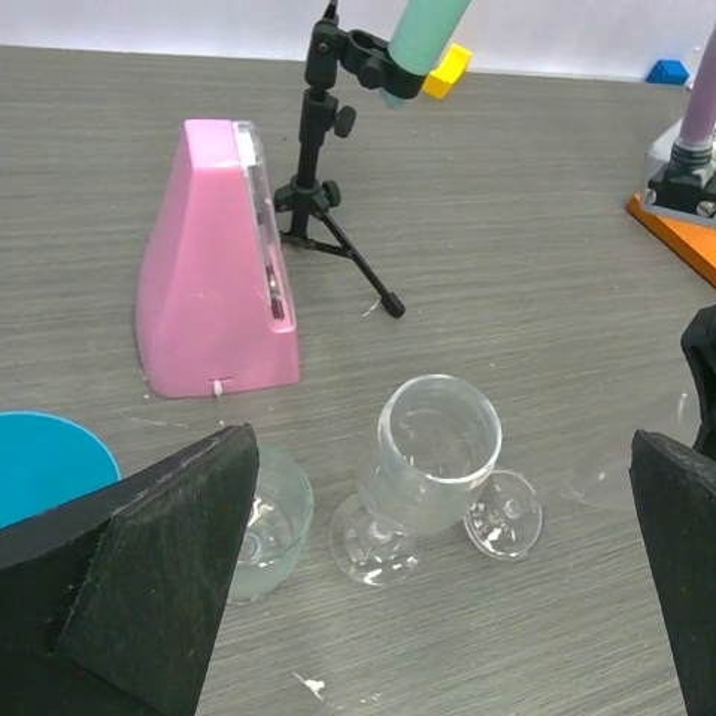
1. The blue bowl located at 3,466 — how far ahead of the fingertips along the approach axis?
Estimated 6.7 cm.
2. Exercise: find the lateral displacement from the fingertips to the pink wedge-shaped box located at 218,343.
Roughly 15.2 cm to the left for the pink wedge-shaped box located at 218,343.
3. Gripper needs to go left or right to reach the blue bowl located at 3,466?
Hmm, left.
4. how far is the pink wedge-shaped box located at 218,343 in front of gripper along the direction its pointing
20.2 cm from the fingertips.
